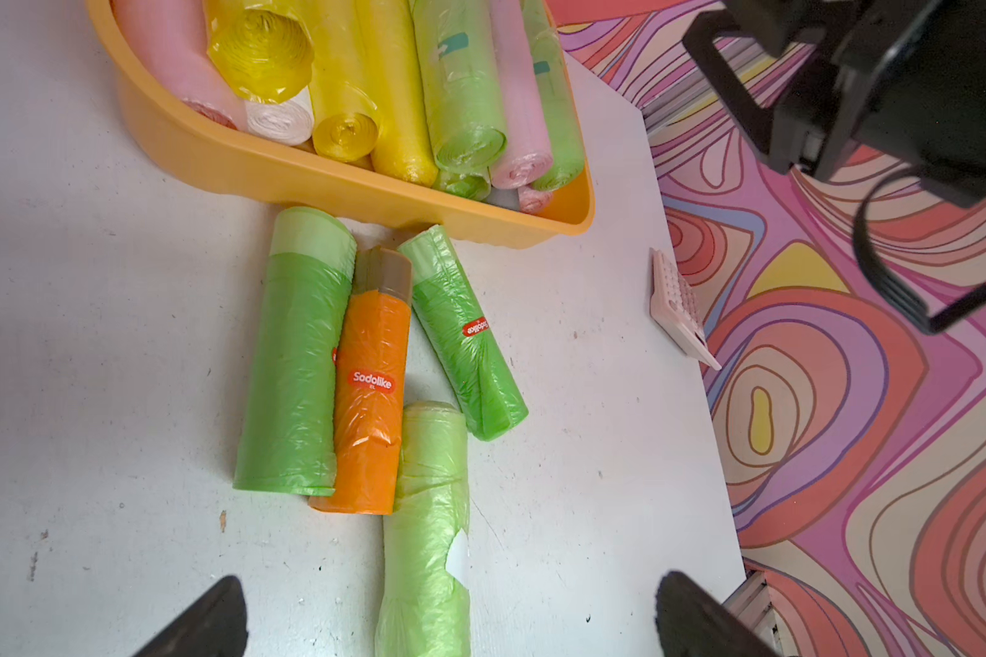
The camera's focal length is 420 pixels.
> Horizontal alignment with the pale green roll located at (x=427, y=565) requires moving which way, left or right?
left
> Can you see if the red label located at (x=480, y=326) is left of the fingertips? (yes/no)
No.
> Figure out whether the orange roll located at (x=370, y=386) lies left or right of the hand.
left
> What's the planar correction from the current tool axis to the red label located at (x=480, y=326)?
Right by 2.4 cm, then down by 2.2 cm.
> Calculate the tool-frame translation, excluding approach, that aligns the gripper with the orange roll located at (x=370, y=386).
Left by 4.2 cm, then down by 2.7 cm.
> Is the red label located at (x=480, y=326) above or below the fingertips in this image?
Above.
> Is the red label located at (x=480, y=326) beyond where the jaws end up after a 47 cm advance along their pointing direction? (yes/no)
No.
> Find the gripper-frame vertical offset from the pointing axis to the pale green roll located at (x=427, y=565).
Down by 10.5 cm.
